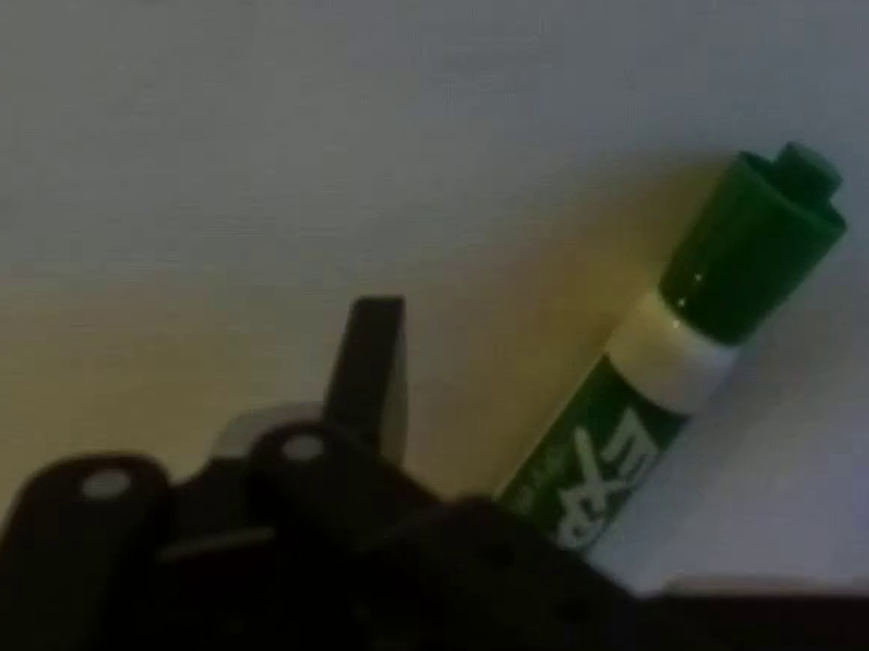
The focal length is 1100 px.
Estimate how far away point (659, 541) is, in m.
0.194
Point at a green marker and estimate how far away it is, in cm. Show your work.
Location: (769, 224)
Opposite edges: (632, 309), (724, 375)
Size in pixels = √((724 - 632)² + (375 - 309)²) = 113 px
Actual size ≈ 1.7 cm
Depth = focal length · actual size / size in pixels = 1100 · 1.7 / 113 = 16.5 cm
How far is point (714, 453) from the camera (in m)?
0.187
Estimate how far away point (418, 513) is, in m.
0.099
